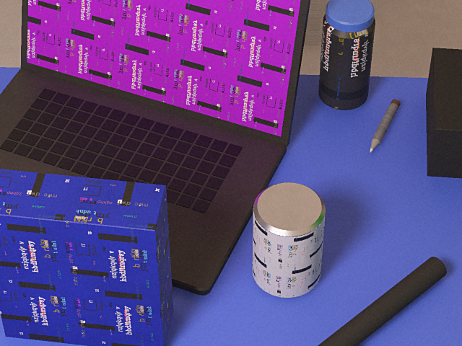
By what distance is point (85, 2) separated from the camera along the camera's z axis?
1.533 m

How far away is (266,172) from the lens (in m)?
1.491

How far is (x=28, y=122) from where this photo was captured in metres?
1.546

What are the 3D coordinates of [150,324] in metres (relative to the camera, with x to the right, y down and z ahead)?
(-0.081, 0.152, 1.297)

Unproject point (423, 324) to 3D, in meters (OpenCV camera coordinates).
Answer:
(0.202, 0.159, 1.357)

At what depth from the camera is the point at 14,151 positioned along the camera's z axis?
1516 mm

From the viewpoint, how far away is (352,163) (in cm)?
151.6

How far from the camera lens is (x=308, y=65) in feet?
9.328

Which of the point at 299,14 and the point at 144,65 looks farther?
the point at 144,65

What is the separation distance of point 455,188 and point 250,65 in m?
0.276

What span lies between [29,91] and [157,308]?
1.392 feet

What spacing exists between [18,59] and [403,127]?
58.36 inches

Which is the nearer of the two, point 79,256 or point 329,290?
point 79,256

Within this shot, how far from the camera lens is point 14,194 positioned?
122.0cm

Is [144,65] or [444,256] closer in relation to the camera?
[444,256]

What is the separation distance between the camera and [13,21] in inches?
116.08

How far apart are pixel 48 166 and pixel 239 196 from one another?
0.225 m
